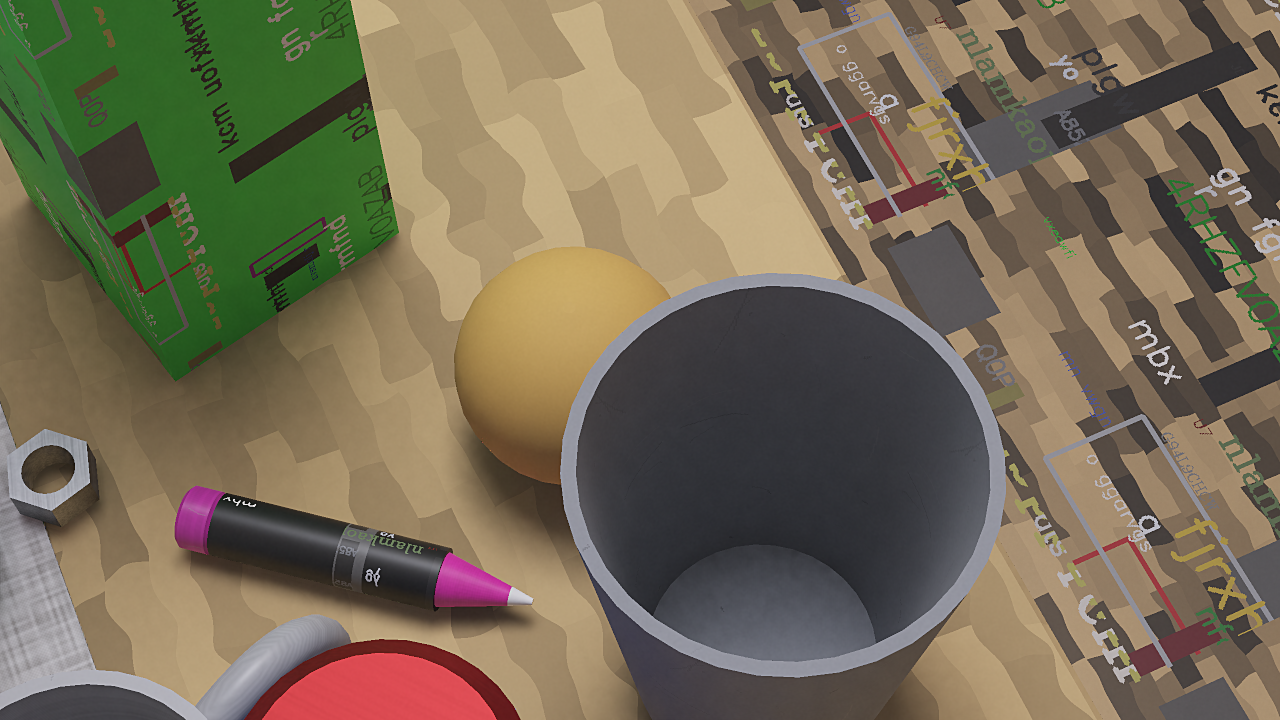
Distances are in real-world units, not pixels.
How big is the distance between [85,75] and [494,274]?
0.15 m

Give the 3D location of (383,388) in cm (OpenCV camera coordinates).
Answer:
(-6.5, 0.7, 54.4)

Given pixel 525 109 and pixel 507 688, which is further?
pixel 525 109

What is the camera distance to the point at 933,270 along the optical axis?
56.51 inches

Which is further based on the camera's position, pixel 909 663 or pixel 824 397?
pixel 824 397

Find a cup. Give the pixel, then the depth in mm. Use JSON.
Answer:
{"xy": [780, 496], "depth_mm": 500}

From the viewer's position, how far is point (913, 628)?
0.40 m

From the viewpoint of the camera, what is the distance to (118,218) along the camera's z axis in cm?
47.9

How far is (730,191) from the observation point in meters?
0.57

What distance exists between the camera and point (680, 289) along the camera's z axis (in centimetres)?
55.7

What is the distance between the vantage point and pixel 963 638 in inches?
20.13

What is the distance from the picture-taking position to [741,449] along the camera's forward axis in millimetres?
483

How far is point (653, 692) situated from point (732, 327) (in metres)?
0.08

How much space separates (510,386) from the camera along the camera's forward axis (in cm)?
49.0

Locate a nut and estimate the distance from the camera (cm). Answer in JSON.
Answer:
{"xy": [43, 457], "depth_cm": 52.8}

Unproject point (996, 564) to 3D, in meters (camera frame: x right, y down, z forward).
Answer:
(0.086, 0.049, 0.520)

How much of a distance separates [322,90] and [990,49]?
3.554ft

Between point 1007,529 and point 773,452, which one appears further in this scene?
point 1007,529

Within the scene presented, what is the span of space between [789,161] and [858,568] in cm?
99.0
